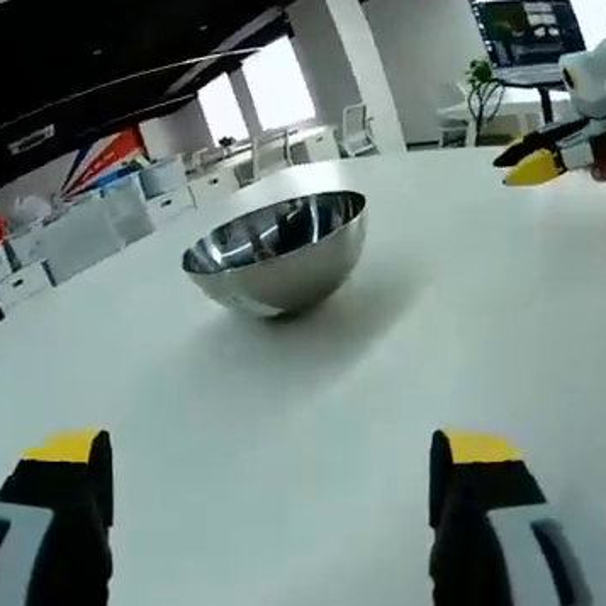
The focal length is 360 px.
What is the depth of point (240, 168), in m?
2.797
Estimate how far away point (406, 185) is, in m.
0.676
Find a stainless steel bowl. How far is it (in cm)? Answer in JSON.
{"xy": [274, 262], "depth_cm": 29.4}
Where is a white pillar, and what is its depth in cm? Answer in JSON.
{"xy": [335, 41], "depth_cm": 360.3}
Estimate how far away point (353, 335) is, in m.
0.305
